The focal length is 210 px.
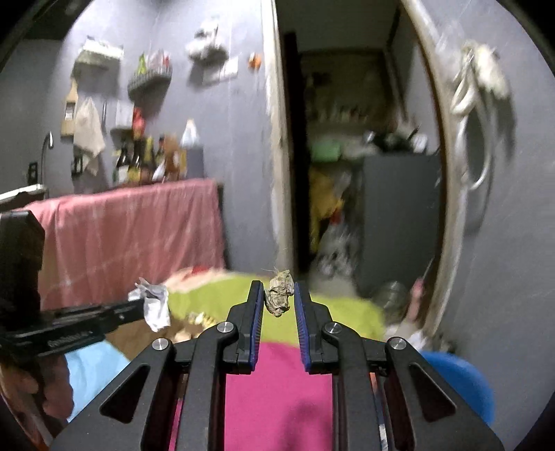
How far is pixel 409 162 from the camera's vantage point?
91.3 centimetres

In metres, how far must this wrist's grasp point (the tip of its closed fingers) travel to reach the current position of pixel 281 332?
0.209

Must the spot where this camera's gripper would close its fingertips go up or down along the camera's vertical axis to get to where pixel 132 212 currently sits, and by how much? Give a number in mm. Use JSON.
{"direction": "up", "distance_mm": 81}

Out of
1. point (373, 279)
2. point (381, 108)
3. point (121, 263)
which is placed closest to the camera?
point (121, 263)

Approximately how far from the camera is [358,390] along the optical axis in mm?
46

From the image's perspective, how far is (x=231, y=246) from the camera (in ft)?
2.903

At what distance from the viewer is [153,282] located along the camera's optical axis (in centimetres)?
48.0

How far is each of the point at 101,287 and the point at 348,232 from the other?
5.193ft

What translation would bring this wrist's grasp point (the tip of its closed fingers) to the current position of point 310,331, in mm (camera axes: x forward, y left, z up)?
(-51, -13, -4)

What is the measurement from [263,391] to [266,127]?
0.785m

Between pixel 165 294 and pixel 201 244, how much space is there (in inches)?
21.58

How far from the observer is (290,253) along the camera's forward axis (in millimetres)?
868

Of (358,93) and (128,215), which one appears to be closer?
(128,215)

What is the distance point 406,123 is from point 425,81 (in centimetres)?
57.6

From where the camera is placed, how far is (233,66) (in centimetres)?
68.2

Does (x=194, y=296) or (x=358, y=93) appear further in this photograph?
(x=358, y=93)

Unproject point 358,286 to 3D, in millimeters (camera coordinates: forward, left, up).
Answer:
(1182, -497, -329)

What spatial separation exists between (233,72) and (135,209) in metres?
0.680

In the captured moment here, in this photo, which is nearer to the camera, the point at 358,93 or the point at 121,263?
the point at 121,263

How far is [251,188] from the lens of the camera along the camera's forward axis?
0.805 metres

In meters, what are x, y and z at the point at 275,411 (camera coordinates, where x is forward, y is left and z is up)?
(0.166, -0.001, -0.191)

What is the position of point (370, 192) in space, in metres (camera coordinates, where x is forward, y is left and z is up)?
(1.002, -0.484, 0.201)

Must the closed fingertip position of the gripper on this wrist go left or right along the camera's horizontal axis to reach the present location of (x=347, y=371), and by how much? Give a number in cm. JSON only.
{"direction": "right", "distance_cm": 2.2}

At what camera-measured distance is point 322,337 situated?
0.077 meters

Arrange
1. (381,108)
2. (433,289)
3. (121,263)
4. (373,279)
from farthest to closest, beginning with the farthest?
(381,108) → (373,279) → (433,289) → (121,263)

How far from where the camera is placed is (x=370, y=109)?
5.286 feet

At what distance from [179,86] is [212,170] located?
1.586ft
